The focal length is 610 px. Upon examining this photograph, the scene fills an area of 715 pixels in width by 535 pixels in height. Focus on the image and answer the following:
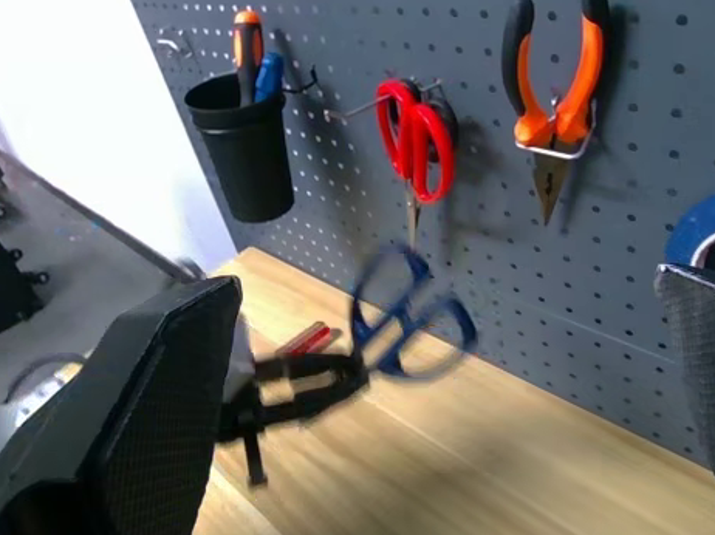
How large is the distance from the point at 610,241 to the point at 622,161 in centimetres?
6.3

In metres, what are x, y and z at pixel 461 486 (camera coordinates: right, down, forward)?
(0.085, 0.177, 0.490)

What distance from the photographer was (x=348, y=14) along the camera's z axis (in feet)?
1.429

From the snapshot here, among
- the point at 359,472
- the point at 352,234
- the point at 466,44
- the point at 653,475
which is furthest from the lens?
the point at 352,234

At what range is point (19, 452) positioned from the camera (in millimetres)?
64

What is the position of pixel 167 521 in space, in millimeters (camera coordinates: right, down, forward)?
(-23, 31, 75)

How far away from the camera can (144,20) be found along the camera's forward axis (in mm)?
675

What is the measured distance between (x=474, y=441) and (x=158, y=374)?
0.481 meters

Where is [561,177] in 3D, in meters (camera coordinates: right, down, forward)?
(0.125, -0.056, 0.365)

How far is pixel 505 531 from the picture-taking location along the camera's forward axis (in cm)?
45.1

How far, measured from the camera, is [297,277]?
2.536 ft

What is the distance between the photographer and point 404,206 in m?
0.530

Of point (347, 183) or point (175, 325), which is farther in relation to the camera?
point (347, 183)

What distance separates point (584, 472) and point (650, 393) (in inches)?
3.23

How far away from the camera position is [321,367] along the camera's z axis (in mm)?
439

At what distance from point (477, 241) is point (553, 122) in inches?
6.29

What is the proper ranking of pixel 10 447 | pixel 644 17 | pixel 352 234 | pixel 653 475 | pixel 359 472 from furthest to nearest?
1. pixel 352 234
2. pixel 359 472
3. pixel 653 475
4. pixel 644 17
5. pixel 10 447

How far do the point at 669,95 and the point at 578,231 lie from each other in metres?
0.119

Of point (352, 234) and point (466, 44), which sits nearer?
point (466, 44)

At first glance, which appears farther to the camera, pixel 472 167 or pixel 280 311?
pixel 280 311

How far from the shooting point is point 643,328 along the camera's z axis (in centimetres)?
40.8

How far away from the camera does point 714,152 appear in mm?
299

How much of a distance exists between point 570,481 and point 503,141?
0.268 meters
